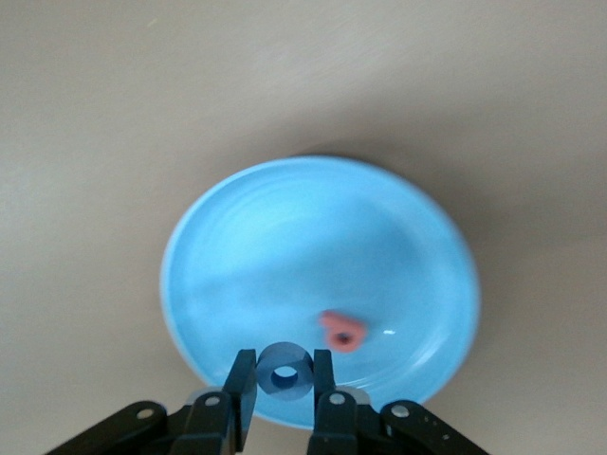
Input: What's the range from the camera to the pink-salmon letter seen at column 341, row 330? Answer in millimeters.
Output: approx. 248 millimeters
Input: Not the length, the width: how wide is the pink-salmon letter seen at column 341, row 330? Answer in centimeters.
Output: approx. 2.9 centimeters
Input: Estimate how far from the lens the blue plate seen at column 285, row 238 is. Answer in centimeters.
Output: approx. 23.5 centimeters
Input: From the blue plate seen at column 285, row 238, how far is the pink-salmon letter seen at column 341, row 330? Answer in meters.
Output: approx. 0.074 meters
